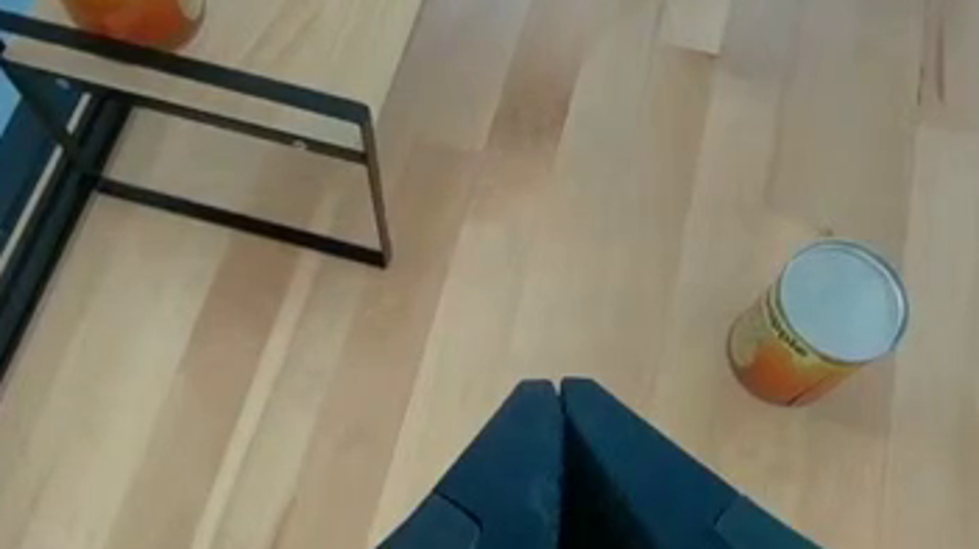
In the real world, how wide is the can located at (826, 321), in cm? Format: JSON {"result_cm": 5.8}
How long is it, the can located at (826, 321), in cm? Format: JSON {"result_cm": 10.7}
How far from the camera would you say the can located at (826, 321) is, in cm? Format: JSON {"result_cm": 46.6}
